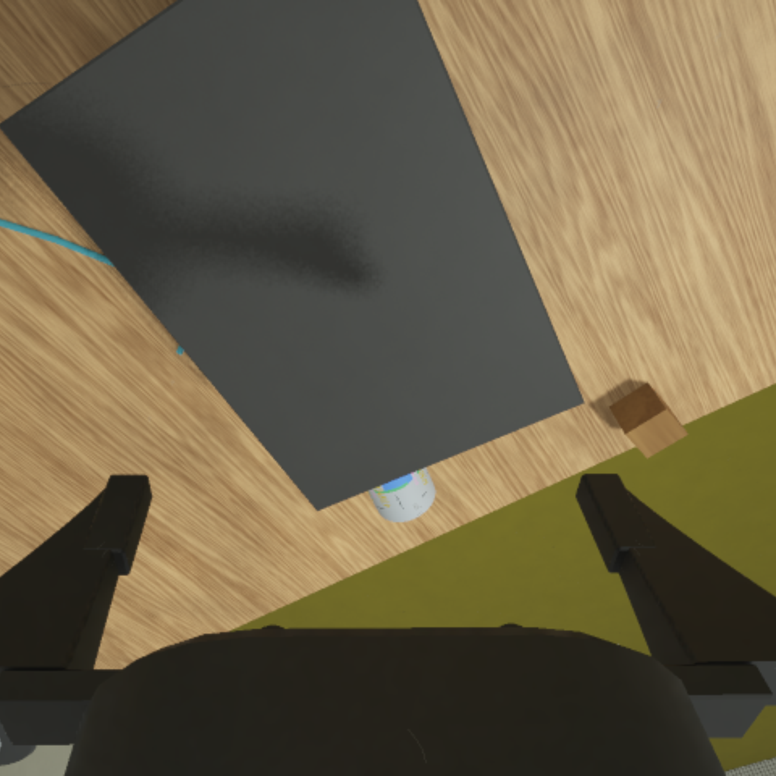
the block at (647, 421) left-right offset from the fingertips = 14.5cm right
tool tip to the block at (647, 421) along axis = 13.5cm
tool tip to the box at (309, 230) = 8.3cm
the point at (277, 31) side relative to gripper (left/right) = left
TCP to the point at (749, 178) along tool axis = 15.6cm
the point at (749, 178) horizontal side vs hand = right
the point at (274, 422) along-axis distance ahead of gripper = 7.6cm
